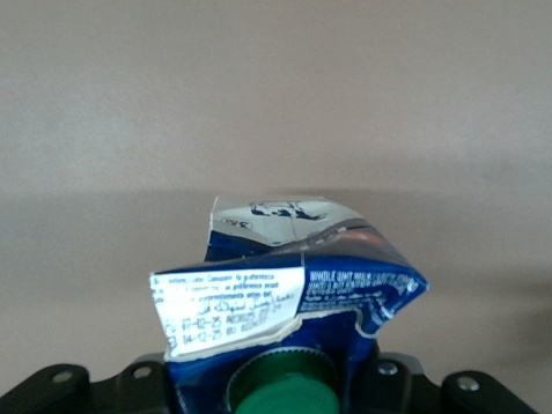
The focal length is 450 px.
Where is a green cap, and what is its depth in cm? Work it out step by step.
Pixel: (282, 391)
Edge pixels: (229, 401), (338, 401)
Size in pixels = 338 - 229 = 109 px
True size ≈ 2.8 cm
Distance = focal length * true size / size in pixels = 450 * 2.8 / 109 = 11.6 cm
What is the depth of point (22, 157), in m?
0.387
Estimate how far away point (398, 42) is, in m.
0.425
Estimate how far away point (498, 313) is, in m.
0.457
